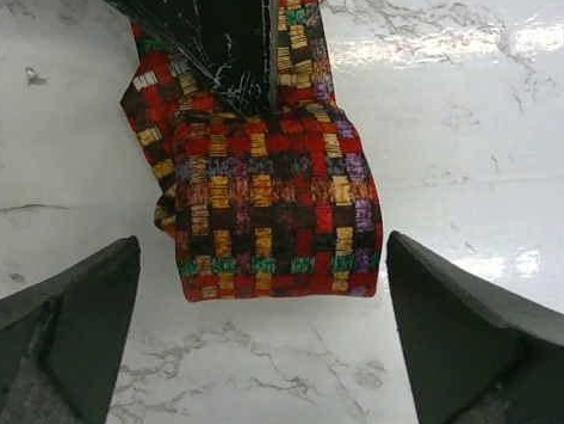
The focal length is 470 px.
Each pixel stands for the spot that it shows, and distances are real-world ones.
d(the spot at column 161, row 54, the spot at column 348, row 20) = 7 centimeters
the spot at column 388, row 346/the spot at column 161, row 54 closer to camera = the spot at column 161, row 54
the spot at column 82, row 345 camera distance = 10 centimeters
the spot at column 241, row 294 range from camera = 15 centimeters
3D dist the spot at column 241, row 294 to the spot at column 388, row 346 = 8 centimeters
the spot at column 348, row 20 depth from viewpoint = 18 centimeters
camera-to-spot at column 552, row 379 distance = 7 centimeters
